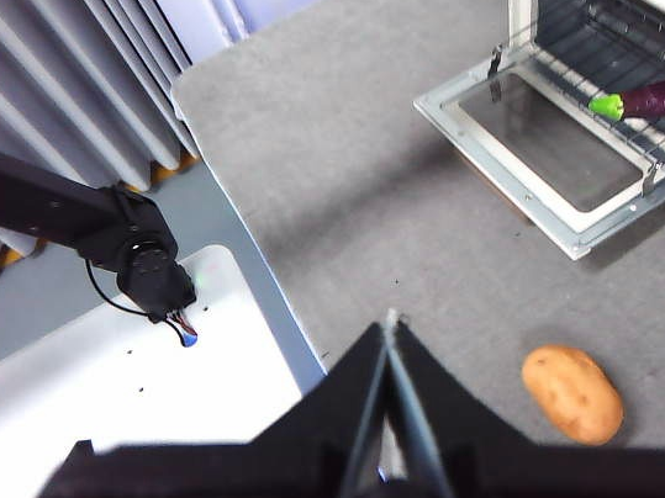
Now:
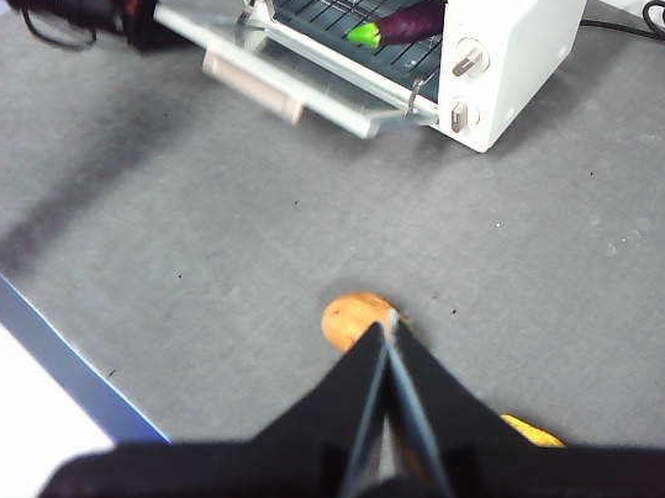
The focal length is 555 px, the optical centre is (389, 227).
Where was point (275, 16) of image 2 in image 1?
[537, 42]
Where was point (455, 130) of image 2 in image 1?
out of view
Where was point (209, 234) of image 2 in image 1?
[429, 248]
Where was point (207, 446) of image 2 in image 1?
on the gripper
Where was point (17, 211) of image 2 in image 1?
[278, 191]
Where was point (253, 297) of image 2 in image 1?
[458, 320]
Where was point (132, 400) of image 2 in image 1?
hidden
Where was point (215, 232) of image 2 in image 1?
[435, 247]
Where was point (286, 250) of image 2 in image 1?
[499, 281]
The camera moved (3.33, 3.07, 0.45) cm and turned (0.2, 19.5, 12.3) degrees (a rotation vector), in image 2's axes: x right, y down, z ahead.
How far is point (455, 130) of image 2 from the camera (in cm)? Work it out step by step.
Same point in image 1: out of view, so can't triangulate
Depth ≈ 60.1 cm
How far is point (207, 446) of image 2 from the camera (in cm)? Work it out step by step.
Same point in image 1: it moves with the camera, so can't triangulate
Depth ≈ 5.7 cm
